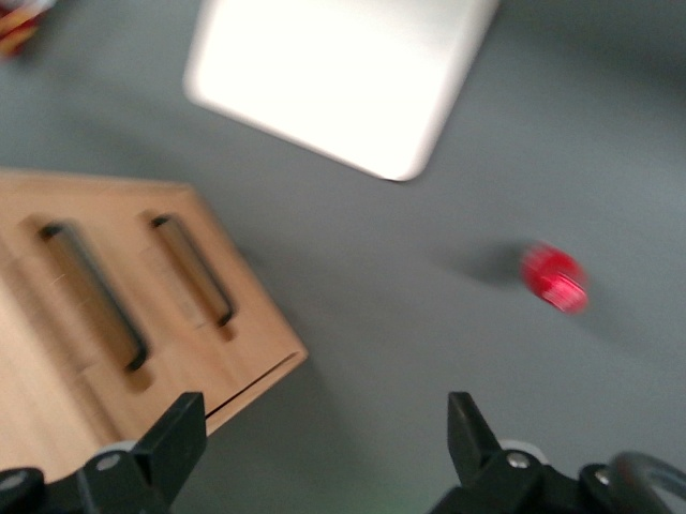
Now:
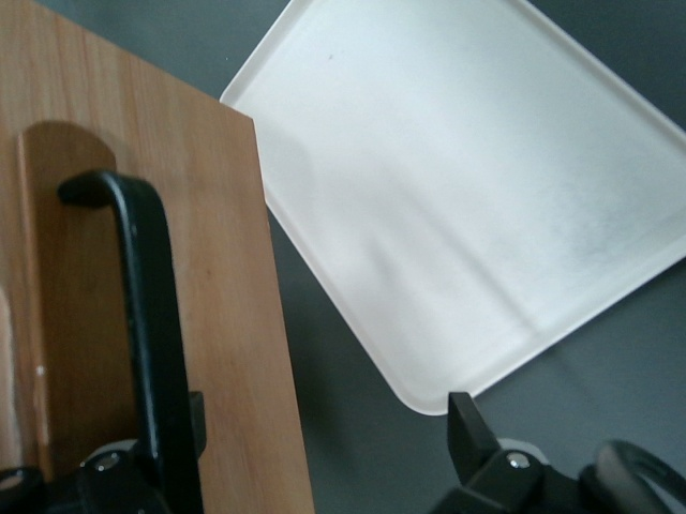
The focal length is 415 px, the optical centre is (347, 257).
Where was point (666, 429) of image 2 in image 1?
[532, 116]
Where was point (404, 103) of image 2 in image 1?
[326, 18]
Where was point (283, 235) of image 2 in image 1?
[284, 134]
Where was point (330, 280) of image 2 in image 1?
[326, 143]
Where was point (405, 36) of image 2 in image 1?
out of view
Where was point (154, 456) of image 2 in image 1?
on the gripper
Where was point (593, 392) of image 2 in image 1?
[493, 119]
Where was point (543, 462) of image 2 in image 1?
on the gripper
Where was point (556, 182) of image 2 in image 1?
[427, 21]
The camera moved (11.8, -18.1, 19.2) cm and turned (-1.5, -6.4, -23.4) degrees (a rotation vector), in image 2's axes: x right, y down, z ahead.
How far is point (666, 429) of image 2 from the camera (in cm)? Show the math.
Match in image 1: (532, 116)
Lens distortion: small
Corrected for the turn = (532, 116) rotated by (1.5, 6.4, 23.4) degrees = (639, 196)
Disparity in y = 196 - 429 = -233 px
Pixels from centre = 196 - 257 = -61 px
Depth = (focal length * move down - pixels from centre * move ahead) / disparity = (415 * (-18.1) - (-61) * 19.2) / (-233) = (-7511.5 - (-1171.2)) / (-233) = -6340.3 / (-233) = 27.2 cm
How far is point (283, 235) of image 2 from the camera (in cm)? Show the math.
Match in image 1: (284, 134)
Lens distortion: small
Corrected for the turn = (284, 134) rotated by (1.5, 6.4, 23.4) degrees = (385, 117)
Disparity in y = 117 - 235 = -118 px
Pixels from centre = 117 - 257 = -140 px
Depth = (focal length * move down - pixels from centre * move ahead) / disparity = (415 * (-18.1) - (-140) * 19.2) / (-118) = (-7511.5 - (-2688)) / (-118) = -4823.5 / (-118) = 40.9 cm
